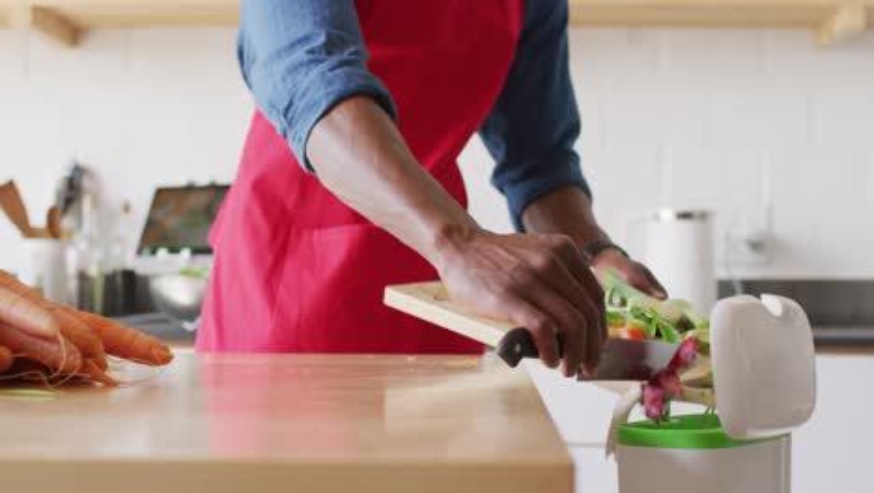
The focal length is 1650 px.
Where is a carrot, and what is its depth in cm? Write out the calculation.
Location: (127, 340)
Endpoints: (73, 310), (169, 361)
Span in pixels = √((169 - 73)² + (361 - 310)²) = 109 px
Physical span ≈ 9.4 cm
Distance = focal length · physical span / span in pixels = 1650 · 9.4 / 109 = 142.3 cm
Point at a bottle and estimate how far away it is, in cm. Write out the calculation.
Location: (88, 258)
Endpoints: (86, 193), (90, 310)
Span in pixels = √((90 - 86)² + (310 - 193)²) = 117 px
Physical span ≈ 23.8 cm
Distance = focal length · physical span / span in pixels = 1650 · 23.8 / 117 = 335.6 cm
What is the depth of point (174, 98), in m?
3.449
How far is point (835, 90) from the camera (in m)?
3.328
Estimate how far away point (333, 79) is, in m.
1.443
